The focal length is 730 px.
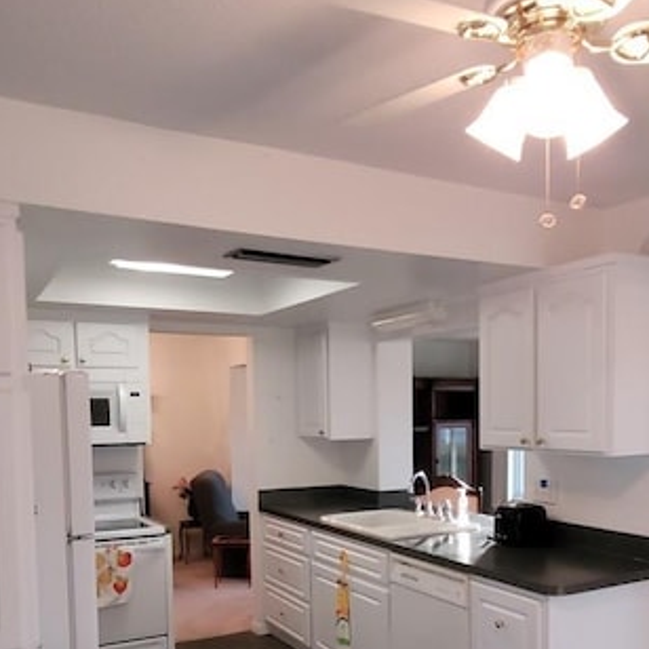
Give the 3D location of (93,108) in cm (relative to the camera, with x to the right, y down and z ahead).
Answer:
(-68, -62, 239)

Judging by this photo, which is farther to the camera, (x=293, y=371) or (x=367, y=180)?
(x=293, y=371)

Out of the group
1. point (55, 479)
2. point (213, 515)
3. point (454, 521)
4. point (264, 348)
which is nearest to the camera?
point (55, 479)

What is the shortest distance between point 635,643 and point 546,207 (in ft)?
6.22

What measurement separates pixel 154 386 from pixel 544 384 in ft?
18.0

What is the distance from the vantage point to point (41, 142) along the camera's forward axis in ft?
7.78

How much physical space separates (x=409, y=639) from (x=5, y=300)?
2.27m

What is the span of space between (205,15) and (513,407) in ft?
6.90

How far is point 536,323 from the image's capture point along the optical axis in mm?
3177

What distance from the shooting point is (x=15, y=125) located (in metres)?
2.35

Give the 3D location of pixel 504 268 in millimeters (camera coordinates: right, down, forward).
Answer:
(792, -226, 3211)

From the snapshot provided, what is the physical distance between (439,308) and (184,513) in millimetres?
4925

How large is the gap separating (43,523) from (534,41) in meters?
2.11

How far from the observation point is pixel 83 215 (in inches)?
96.0

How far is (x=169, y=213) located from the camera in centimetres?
251

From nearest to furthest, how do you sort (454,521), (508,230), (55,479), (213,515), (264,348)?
(55,479)
(508,230)
(454,521)
(264,348)
(213,515)

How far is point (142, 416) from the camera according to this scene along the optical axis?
4.56 m

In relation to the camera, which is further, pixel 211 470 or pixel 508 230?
pixel 211 470

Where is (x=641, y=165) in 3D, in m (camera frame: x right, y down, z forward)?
(1.17, -0.57, 2.74)

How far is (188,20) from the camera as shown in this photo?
6.08 ft

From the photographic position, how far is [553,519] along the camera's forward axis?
337 cm

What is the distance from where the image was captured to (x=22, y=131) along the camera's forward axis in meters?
2.35

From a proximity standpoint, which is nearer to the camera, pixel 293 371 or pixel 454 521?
pixel 454 521
